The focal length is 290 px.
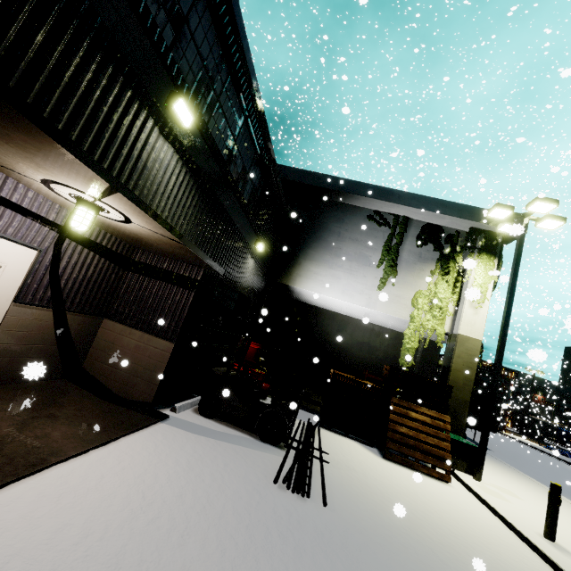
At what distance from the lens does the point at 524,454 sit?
2392 cm

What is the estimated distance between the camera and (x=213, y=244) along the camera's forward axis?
281 inches

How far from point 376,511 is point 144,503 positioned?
13.6 ft

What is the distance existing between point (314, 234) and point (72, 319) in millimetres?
10892

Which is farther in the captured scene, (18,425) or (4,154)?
(18,425)

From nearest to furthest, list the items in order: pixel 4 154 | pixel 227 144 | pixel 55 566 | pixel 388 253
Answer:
1. pixel 55 566
2. pixel 4 154
3. pixel 227 144
4. pixel 388 253

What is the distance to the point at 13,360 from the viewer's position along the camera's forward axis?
5.27 meters

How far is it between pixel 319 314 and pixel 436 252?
7.30 m

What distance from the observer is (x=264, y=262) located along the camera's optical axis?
1192cm

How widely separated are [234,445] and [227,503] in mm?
2083

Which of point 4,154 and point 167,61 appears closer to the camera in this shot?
point 4,154

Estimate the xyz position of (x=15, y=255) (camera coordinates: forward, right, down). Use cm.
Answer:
(482, -456, -51)

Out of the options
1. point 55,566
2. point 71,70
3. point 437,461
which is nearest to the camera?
point 55,566

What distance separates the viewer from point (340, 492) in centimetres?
556

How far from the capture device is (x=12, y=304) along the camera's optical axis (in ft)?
16.3

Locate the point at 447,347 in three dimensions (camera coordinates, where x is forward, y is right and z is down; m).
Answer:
(12.84, 7.28, 2.79)

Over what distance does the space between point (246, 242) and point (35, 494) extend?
7.33 metres

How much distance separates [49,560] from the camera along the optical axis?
2461 mm

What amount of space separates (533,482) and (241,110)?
18.0 m

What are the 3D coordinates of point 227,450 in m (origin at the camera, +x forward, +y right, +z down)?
(5.75, -1.18, 3.32)

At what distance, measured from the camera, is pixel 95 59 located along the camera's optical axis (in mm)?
3191

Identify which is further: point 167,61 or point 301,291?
point 301,291

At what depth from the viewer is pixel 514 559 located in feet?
17.3
